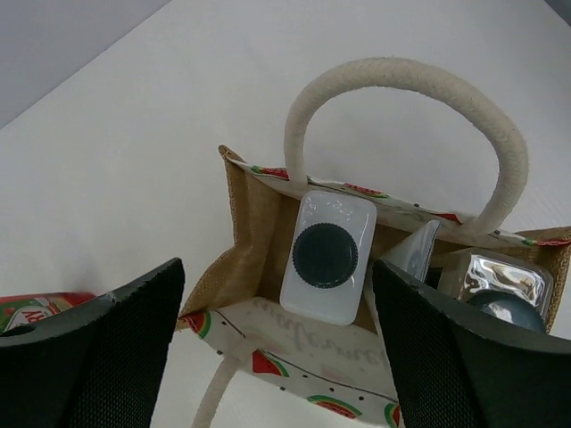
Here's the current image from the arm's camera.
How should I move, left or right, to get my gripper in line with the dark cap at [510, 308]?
right
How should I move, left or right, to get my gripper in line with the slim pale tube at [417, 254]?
right
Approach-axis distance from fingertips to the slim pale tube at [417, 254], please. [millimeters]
14 mm
